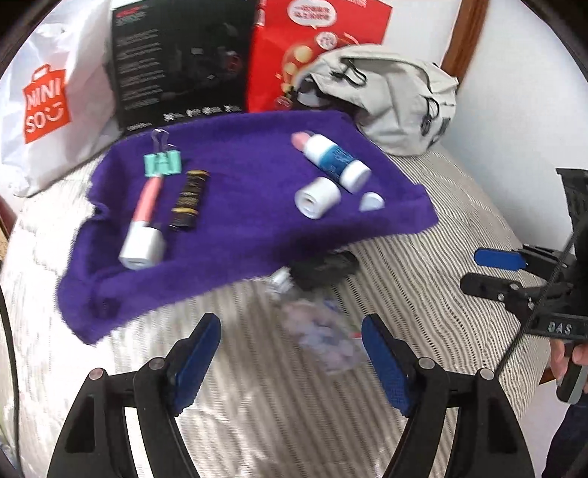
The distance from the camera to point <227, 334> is 14.9 centimeters.
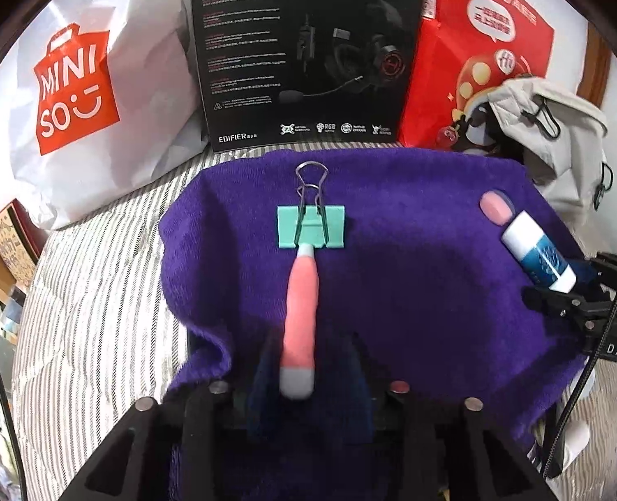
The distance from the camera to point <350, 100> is 22.5 centimeters.
